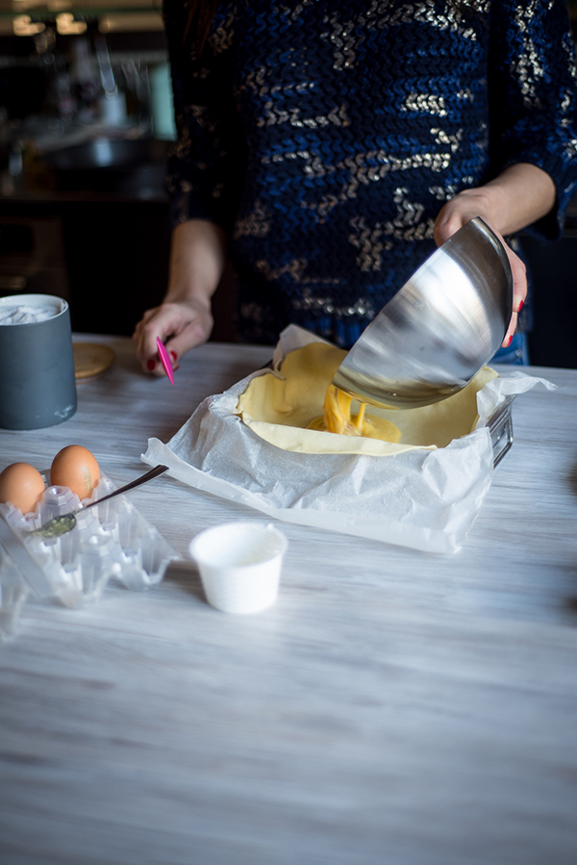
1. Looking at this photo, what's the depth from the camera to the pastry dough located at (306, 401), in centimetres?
In this image, the depth of the pastry dough located at (306, 401) is roughly 130.8cm.
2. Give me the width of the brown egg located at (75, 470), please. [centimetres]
The brown egg located at (75, 470) is approximately 4.7cm in width.
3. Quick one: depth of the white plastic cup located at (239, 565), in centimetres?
The white plastic cup located at (239, 565) sits 99.6cm from the camera.
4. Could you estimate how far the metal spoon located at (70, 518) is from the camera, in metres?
The camera sees the metal spoon located at (70, 518) at a depth of 1.068m.
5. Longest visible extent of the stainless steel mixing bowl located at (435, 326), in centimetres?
Along its longest axis, the stainless steel mixing bowl located at (435, 326) measures 19.8cm.
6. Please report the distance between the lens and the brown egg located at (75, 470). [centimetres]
The estimated depth of the brown egg located at (75, 470) from the camera is 113.4cm.
